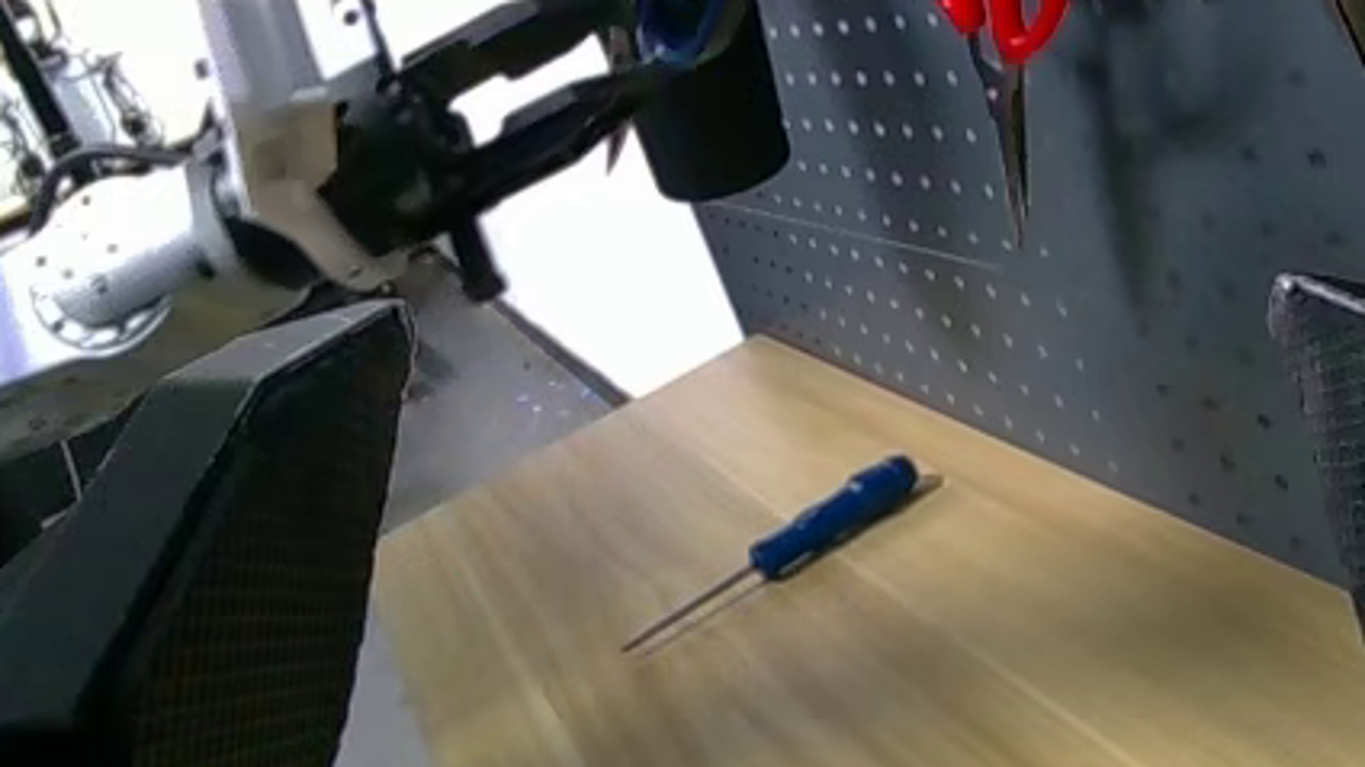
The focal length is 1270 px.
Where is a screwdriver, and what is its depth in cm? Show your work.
Position in the image: (881, 489)
Edge pixels: (622, 650), (914, 470)
Size in pixels = sqrt((914 - 622)**2 + (650 - 470)**2) = 343 px
Actual size ~ 15.8 cm
Distance = focal length * actual size / size in pixels = 1270 * 15.8 / 343 = 58.5 cm
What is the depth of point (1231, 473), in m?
0.443
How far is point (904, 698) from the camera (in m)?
0.468
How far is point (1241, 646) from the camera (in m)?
0.419
